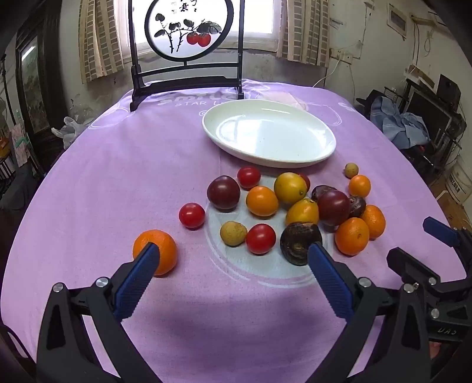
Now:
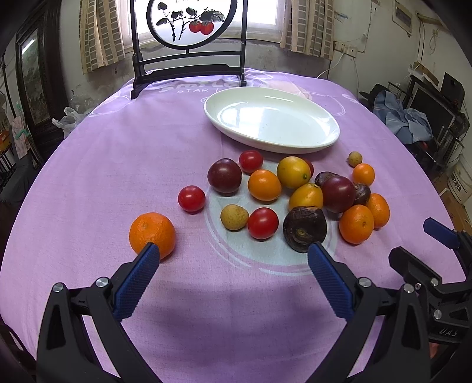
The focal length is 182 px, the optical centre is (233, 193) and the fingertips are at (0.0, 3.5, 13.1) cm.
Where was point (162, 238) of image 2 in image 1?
[165, 254]
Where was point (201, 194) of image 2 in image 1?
[201, 211]
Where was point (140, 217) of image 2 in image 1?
[142, 235]
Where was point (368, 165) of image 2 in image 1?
[364, 176]
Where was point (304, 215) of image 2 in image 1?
[300, 231]
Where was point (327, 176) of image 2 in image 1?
[323, 190]
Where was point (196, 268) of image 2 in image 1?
[197, 282]
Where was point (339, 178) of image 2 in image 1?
[335, 192]
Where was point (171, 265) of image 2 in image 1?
[173, 280]
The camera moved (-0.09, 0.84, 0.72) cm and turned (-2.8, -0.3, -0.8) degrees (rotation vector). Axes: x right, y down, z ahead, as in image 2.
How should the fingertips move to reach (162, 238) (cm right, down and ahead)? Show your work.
Same point in image 1: (165, 254)
Lens distortion: small
Corrected for the turn = (165, 254) rotated by (2.8, 0.3, 0.8) degrees = (166, 243)
Disparity in y = 243 - 238 = 5 px, too small to triangulate
Depth ≈ 14.5 cm
Right of the camera ≈ -6.1 cm
Down from the camera ≈ 3.8 cm
From the fingertips = (right, down, depth) - fingertips = (-6.1, 3.8, 14.5) - (0.0, 3.5, 13.1) = (-6.1, 0.3, 1.4) cm
Between the fingers? no
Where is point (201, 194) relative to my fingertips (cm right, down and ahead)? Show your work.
Same point in image 1: (201, 211)
Lens distortion: small
Corrected for the turn = (201, 211) rotated by (2.8, 0.3, 0.8) degrees = (202, 202)
Disparity in y = 202 - 194 = 8 px, too small to triangulate
Depth ≈ 18.8 cm
Right of the camera = (x - centre x) × depth / focal length = (201 - 233) × 18.8 / 182 = -3.3 cm
Down from the camera = (y - centre y) × depth / focal length = (194 - 193) × 18.8 / 182 = 0.1 cm
From the fingertips = (right, down, depth) - fingertips = (-3.3, 0.1, 18.8) - (0.0, 3.5, 13.1) = (-3.3, -3.4, 5.7) cm
Between the fingers? no
